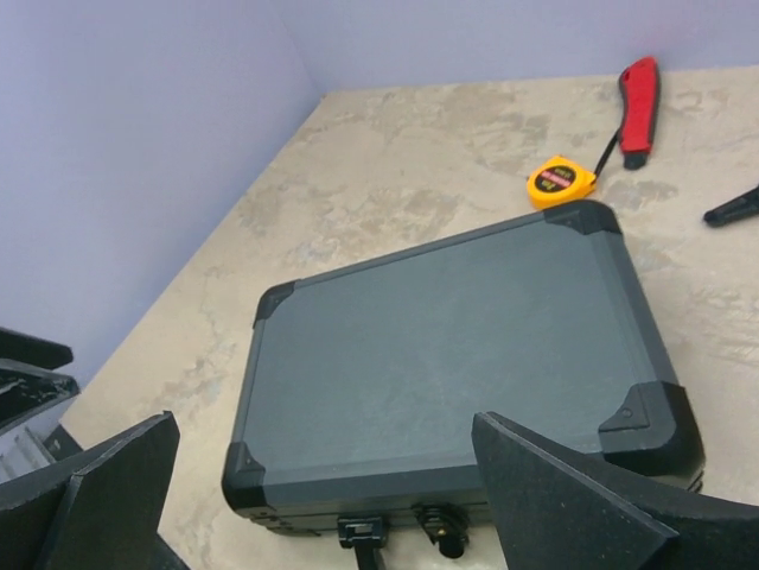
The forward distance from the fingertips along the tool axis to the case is 17.1 centimetres.
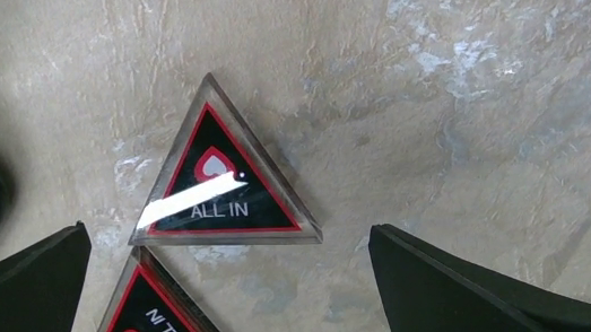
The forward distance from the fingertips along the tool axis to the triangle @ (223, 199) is 2.4 centimetres.
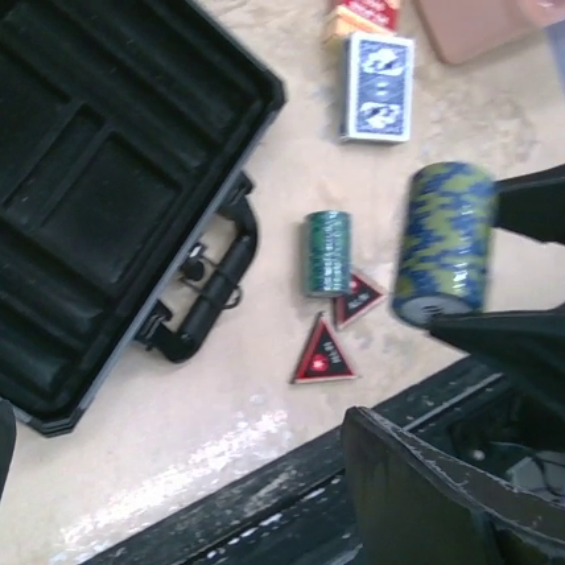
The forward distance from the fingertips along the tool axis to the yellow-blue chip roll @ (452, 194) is 12.4 centimetres.
